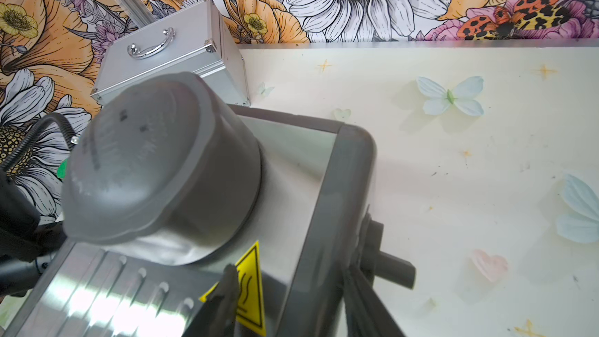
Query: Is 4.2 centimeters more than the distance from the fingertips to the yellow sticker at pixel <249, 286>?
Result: yes
